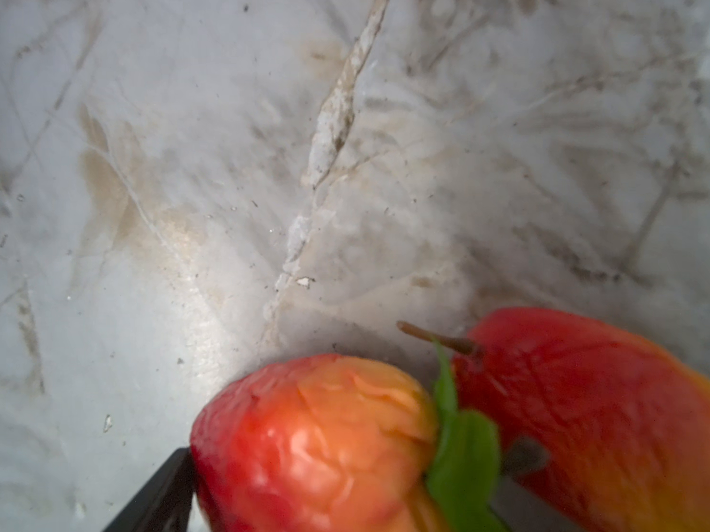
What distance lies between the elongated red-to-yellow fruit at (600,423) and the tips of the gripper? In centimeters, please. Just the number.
7.0
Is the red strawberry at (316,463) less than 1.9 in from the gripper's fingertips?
yes
